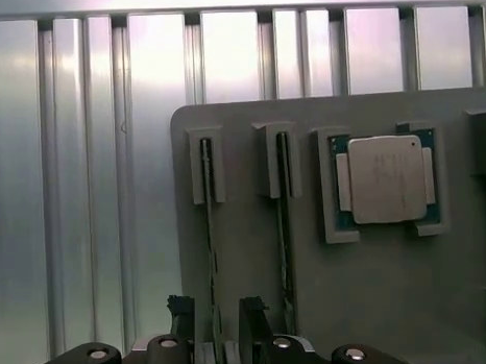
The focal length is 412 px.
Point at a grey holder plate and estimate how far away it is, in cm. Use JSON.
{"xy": [245, 152], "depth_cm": 21.5}
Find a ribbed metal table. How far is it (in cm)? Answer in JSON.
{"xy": [0, 195], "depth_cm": 21.7}
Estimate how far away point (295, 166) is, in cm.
19.2
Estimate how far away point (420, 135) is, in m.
0.21
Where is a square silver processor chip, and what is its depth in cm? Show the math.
Position in the image: (383, 178)
Opposite edges: (384, 137), (390, 222)
Span in pixels = sqrt((390 - 384)^2 + (222 - 137)^2) = 85 px
Real span: about 4.2 cm
Distance = focal length * real span / span in pixels = 412 * 4.2 / 85 = 20.4 cm
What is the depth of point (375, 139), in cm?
20.4
